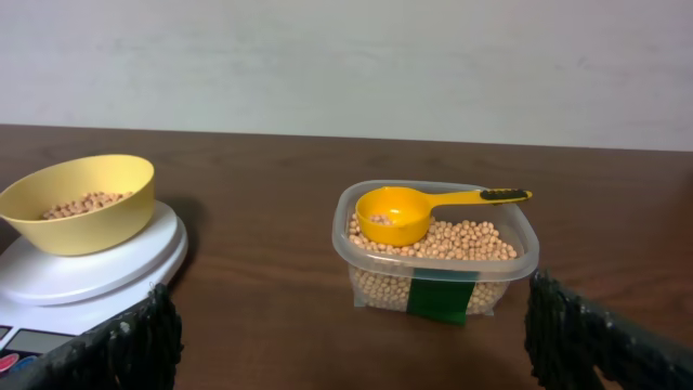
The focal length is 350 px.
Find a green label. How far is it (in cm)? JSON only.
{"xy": [439, 298], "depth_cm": 27.0}
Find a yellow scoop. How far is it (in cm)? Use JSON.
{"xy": [401, 205], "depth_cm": 32.6}
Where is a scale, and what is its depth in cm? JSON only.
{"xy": [63, 293], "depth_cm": 26.3}
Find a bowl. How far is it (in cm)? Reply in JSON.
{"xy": [85, 233], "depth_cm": 27.6}
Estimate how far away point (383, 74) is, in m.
0.55
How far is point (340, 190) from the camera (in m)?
0.47
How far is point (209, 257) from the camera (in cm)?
35.4
